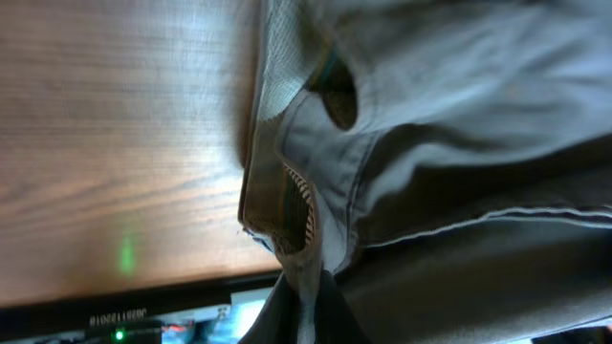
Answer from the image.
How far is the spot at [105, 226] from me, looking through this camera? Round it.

Approximately 18 cm.

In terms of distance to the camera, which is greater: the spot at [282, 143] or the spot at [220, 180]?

The spot at [220, 180].

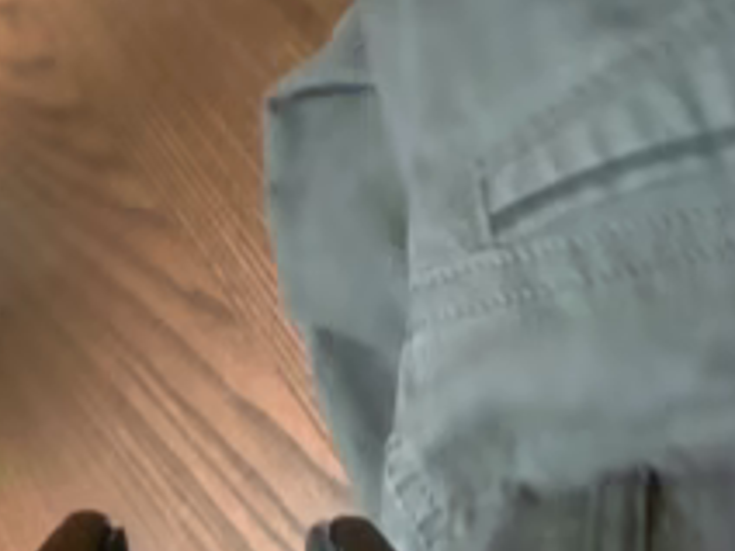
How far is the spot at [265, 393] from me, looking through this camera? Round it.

Approximately 36 cm.

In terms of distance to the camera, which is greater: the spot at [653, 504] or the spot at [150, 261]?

The spot at [150, 261].

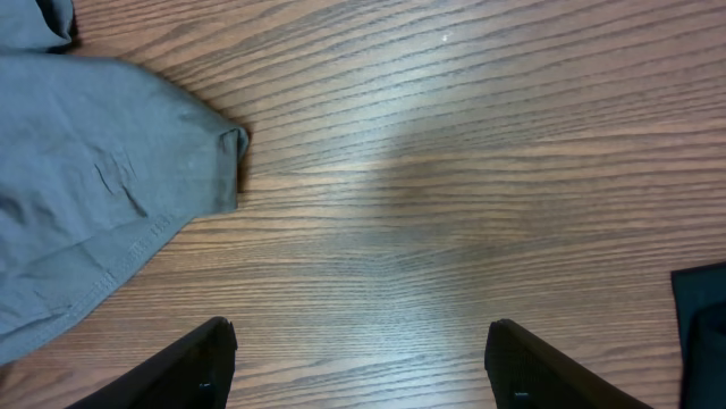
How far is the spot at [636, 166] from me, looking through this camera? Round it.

Approximately 25 cm.

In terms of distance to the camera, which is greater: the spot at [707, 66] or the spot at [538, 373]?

The spot at [707, 66].

